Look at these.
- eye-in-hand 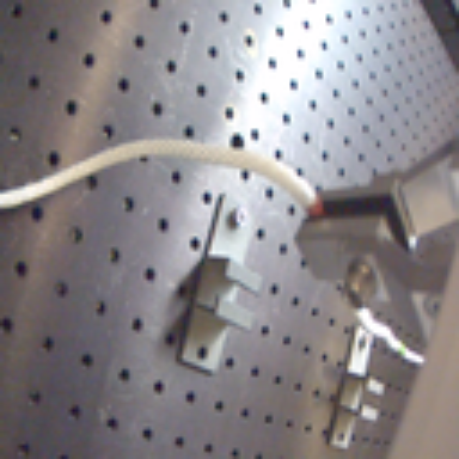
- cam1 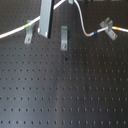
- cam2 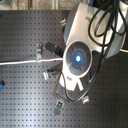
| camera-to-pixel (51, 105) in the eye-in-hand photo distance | 19 cm |
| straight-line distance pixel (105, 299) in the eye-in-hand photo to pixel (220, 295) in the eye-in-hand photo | 7 cm |
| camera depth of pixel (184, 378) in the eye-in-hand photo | 24 cm |
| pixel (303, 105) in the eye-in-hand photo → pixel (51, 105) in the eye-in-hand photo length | 20 cm |
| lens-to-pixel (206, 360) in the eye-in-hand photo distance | 25 cm |
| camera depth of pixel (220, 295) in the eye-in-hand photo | 24 cm |
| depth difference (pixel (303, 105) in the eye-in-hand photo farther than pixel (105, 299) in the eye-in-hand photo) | 10 cm |
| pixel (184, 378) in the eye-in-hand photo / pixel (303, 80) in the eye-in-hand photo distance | 20 cm |
